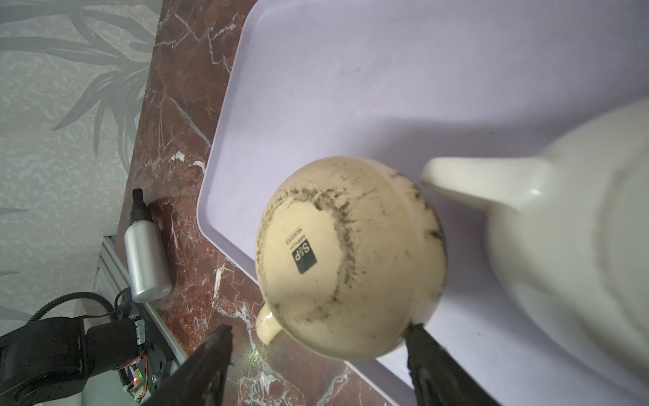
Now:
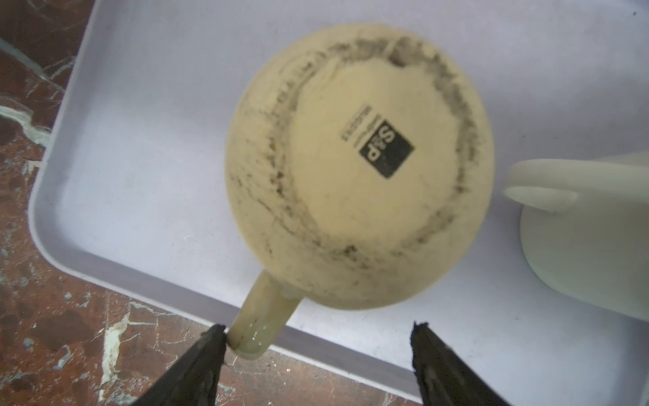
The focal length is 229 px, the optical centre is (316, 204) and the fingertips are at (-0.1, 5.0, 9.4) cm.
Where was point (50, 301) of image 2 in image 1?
[202, 251]
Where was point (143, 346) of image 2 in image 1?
[228, 282]
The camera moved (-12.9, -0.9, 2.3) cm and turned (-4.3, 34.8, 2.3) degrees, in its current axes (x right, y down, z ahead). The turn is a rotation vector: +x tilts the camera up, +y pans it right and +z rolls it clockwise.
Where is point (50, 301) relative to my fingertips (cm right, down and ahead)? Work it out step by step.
Same point in image 1: (202, 251)
Lens distortion: small
With the camera's turn undone = (202, 251) rotated by (4.3, -34.8, -2.3) degrees = (-89, 277)
Parallax in x = -89 - 50 = -139 px
Pixels from centre = -89 - 316 = -405 px
Depth = (focal length * move right - pixels from centre * move ahead) / parallax = (229 * (-12.9) - (-405) * 2.3) / (-139) = (-2954.1 - (-931.5)) / (-139) = -2022.6 / (-139) = 14.6 cm
Right of the camera ~ -17.0 cm
Down from the camera ~ 5.8 cm
Offset = (right, down, depth) - fingertips = (-17.0, 5.8, 14.6) - (-0.1, 5.0, 9.4) = (-16.9, 0.8, 5.2) cm
If I closed now, would that point be between the fingertips? no
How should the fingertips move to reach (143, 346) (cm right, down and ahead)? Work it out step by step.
Same point in image 1: (228, 282)
Lens distortion: small
With the camera's turn undone = (228, 282) rotated by (4.3, -34.8, -2.3) degrees = (-5, 315)
Parallax in x = -5 - 143 = -148 px
Pixels from centre = -5 - 316 = -321 px
Depth = (focal length * move right - pixels from centre * move ahead) / parallax = (229 * (-12.9) - (-321) * 2.3) / (-148) = (-2954.1 - (-738.3)) / (-148) = -2215.8 / (-148) = 15.0 cm
Right of the camera ~ -11.3 cm
Down from the camera ~ 8.8 cm
Offset = (right, down, depth) - fingertips = (-11.3, 8.8, 15.0) - (-0.1, 5.0, 9.4) = (-11.2, 3.8, 5.6) cm
If I closed now, would that point be between the fingertips? no
